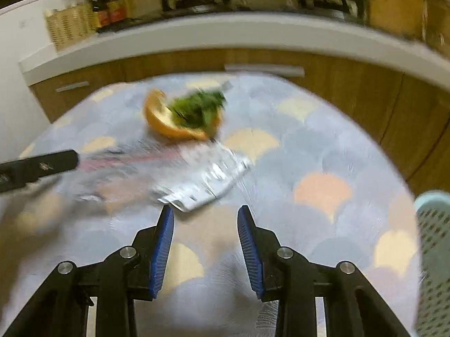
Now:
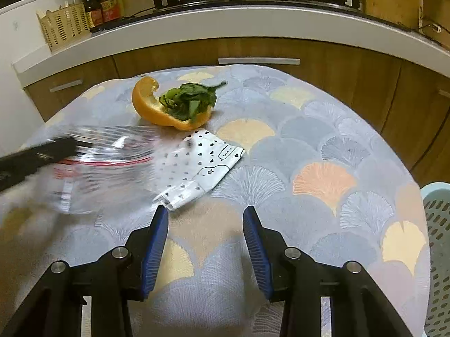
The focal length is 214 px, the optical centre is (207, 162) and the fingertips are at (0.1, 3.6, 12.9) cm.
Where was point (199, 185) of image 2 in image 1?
[206, 191]
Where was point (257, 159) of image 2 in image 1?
[261, 169]
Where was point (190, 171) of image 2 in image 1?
[198, 177]
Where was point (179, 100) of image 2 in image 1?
[190, 111]
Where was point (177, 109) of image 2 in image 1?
[186, 118]
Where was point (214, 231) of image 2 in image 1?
[221, 236]
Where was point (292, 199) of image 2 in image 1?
[293, 207]
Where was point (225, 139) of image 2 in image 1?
[232, 148]
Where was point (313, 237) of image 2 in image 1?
[311, 243]
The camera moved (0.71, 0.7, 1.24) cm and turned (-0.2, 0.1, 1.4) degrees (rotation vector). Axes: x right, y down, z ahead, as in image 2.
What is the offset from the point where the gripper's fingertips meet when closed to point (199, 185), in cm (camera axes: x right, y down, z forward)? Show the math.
Same point in image 1: (206, 191)
Lens distortion: small
With the camera's turn undone = (206, 191) rotated by (0.2, -0.1, -1.4) degrees = (206, 190)
Disparity in x = 206 - 199 = 7 px, too small to triangulate
Depth ~ 17.0 cm
Right of the camera = (x - centre x) * depth / focal length = (199 - 207) * 17.0 / 214 = -0.6 cm
Down from the camera = (y - centre y) * depth / focal length = (185 - 162) * 17.0 / 214 = 1.8 cm
Offset = (right, down, depth) - fingertips = (-0.6, 1.8, 17.0) - (0.1, 3.6, 12.9) = (-0.7, -1.8, 4.1) cm
Between the fingers? no
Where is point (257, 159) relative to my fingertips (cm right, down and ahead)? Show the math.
Same point in image 1: (261, 169)
Lens distortion: small
With the camera's turn undone = (261, 169) rotated by (0.2, -0.1, -1.4) degrees = (261, 167)
Disparity in y = 167 - 159 = 8 px, too small to triangulate
Depth ~ 18.6 cm
Right of the camera = (x - centre x) * depth / focal length = (257 - 207) * 18.6 / 214 = 4.3 cm
Down from the camera = (y - centre y) * depth / focal length = (159 - 162) * 18.6 / 214 = -0.3 cm
Offset = (right, down, depth) - fingertips = (4.3, -0.3, 18.6) - (0.1, 3.6, 12.9) = (4.2, -3.9, 5.7) cm
Between the fingers? no
